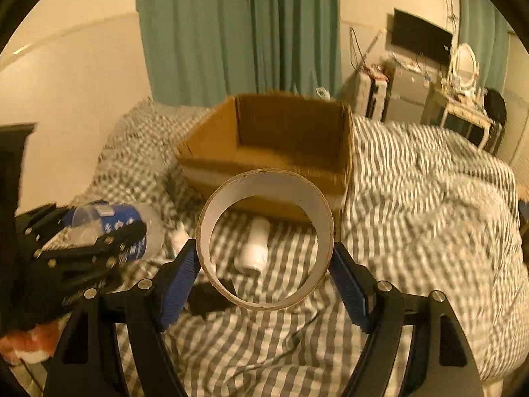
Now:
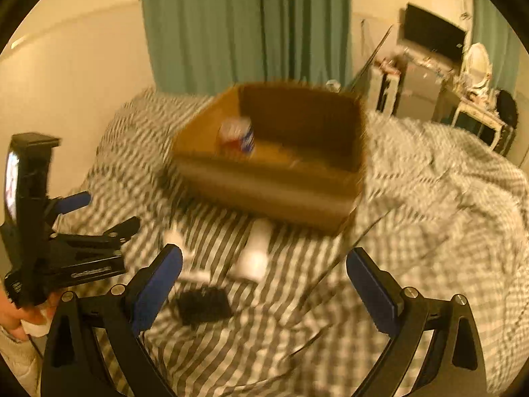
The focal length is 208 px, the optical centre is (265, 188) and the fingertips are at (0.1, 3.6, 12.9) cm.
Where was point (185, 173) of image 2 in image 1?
[189, 178]
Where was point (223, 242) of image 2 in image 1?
[226, 239]
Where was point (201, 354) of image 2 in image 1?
[213, 338]
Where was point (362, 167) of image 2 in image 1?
[350, 167]
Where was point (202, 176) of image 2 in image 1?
[204, 180]
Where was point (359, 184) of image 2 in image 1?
[348, 182]
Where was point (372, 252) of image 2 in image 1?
[361, 242]
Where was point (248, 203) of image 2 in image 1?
[247, 203]
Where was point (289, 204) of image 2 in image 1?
[284, 203]
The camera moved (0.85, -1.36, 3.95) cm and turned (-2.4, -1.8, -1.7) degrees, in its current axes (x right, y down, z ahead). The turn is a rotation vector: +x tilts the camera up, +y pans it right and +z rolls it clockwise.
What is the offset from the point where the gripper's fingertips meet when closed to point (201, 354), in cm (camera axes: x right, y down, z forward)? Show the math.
Same point in image 1: (213, 338)
Lens distortion: too large to triangulate
Depth ≈ 17.6 cm
Right of the camera ≈ -7.5 cm
Down from the camera ≈ 19.4 cm
Offset = (right, down, depth) − fingertips = (-7.5, 19.4, 17.6) − (0.1, 3.6, 12.9) = (-7.6, 15.8, 4.7) cm
If I closed now, would that point be between the fingertips? no
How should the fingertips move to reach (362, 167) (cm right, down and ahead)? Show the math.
Same point in image 1: (350, 167)
Lens distortion: small
Without the rotation = (350, 167) rotated by (2.4, 1.8, 1.7) degrees = (359, 160)
Disparity in y = 160 − 167 = -7 px, too small to triangulate
Depth ≈ 22.3 cm
Right of the camera ≈ 11.3 cm
Down from the camera ≈ -2.4 cm
Offset = (right, down, depth) − fingertips = (11.3, -2.4, 22.3) − (0.1, 3.6, 12.9) = (11.2, -6.0, 9.4) cm
If I closed now, would that point be between the fingertips? no
